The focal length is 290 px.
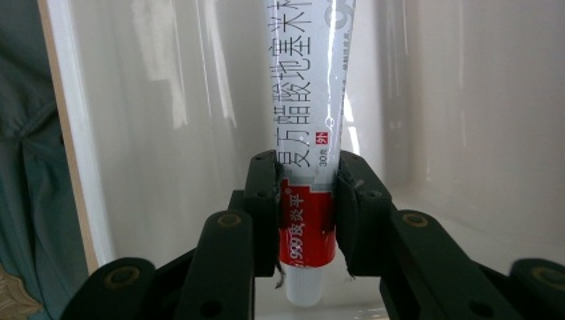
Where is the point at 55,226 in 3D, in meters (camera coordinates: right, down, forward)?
(-0.241, 0.071, 0.306)

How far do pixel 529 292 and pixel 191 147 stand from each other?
202mm

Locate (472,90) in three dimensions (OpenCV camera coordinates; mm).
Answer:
(141, -52, 213)

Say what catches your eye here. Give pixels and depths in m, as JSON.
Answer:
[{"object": "ointment tube", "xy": [309, 134], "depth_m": 0.087}]

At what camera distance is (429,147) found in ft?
0.718

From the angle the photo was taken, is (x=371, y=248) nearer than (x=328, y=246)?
Yes

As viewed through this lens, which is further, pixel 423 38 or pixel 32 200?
pixel 32 200

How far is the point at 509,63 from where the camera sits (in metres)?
0.211

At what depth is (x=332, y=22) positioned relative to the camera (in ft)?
0.252

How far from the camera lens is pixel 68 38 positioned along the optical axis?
9.5 centimetres

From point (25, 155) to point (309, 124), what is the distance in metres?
0.331

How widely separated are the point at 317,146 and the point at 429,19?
18.1cm

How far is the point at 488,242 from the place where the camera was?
22.7 cm

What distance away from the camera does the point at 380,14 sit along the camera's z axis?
20.7 centimetres

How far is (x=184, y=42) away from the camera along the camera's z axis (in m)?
0.208

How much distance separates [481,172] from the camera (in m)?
0.221

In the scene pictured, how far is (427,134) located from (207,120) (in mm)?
165

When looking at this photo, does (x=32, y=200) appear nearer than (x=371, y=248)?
No
